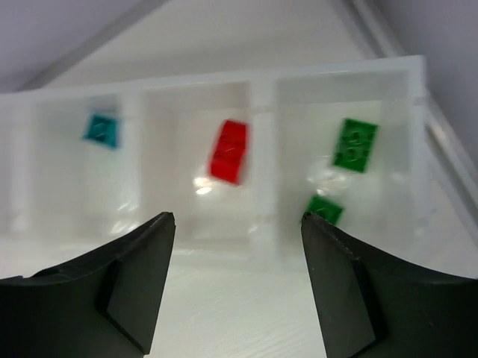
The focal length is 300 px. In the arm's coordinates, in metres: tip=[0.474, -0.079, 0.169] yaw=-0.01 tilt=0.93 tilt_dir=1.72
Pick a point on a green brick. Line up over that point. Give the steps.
Green brick: at (357, 134)
Spot straight below the gripper: (262, 209)
Error right in the picture: about 0.086 m
Error up in the picture: about 0.071 m
Picture right, in the arm's axes = (cos(yaw), sin(yaw)) = (cos(-0.01), sin(-0.01)) = (1.000, -0.010)
Picture up, in the arm's axes = (-sin(yaw), cos(yaw)) = (0.010, 1.000)
Move = error right * picture right + error up * picture up = 0.086 * (1.000, -0.010) + 0.071 * (0.010, 1.000) = (0.087, 0.070) m
New position = tip + move = (0.474, -0.079) + (0.087, 0.070) = (0.561, -0.009) m
Distance to move = sqrt(0.087^2 + 0.070^2) = 0.112 m
Lined up to begin with (within 0.02 m)? 0.112 >= 0.02, so no
